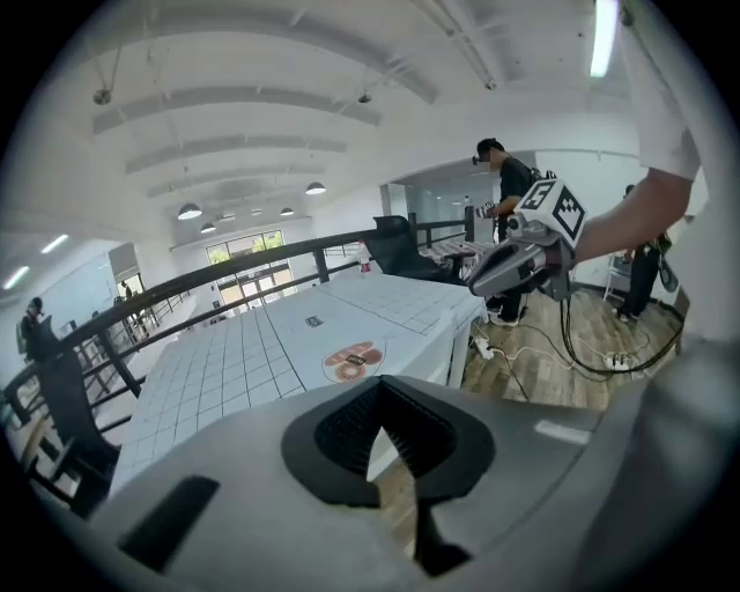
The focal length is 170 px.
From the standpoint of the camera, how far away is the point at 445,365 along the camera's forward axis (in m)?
0.375

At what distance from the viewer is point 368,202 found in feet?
14.275

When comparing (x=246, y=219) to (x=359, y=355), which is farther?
(x=246, y=219)

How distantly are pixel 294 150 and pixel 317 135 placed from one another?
2.195 ft

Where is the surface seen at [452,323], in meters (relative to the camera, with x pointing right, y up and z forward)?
(0.156, -0.058, 0.330)

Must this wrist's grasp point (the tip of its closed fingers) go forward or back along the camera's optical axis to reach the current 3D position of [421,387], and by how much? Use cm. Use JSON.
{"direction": "back", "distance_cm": 1.9}

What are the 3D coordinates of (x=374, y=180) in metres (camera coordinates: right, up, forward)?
(-0.012, 2.848, 3.941)

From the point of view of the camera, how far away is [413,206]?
4.471 metres

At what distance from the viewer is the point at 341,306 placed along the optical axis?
684 millimetres

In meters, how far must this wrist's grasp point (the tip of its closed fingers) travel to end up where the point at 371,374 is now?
0.263

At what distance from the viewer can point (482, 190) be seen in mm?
3272

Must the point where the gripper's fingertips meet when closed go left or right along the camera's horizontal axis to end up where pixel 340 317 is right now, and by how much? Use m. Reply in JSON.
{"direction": "left", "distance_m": 0.127}

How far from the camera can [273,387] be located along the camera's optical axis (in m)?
0.325

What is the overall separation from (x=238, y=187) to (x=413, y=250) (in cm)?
568.8

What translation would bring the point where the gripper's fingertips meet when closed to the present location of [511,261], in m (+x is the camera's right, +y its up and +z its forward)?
(0.170, 0.095, 0.081)

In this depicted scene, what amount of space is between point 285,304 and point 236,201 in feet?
19.203

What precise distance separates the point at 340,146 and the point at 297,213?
262.2 centimetres

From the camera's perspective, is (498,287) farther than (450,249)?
No

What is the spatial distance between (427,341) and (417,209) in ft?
16.181

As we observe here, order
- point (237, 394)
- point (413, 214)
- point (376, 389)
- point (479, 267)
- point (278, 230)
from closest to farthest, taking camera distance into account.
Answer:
point (376, 389) → point (479, 267) → point (237, 394) → point (413, 214) → point (278, 230)

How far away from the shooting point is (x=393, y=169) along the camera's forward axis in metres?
3.510

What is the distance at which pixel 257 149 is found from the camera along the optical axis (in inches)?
110.61

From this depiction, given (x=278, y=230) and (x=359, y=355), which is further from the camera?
(x=278, y=230)

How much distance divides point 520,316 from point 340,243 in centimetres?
191.3

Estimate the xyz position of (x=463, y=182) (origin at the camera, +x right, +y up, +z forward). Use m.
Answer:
(2.088, 2.649, 3.451)

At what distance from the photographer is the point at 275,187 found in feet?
15.048

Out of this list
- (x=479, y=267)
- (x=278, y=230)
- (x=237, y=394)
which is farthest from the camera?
(x=278, y=230)
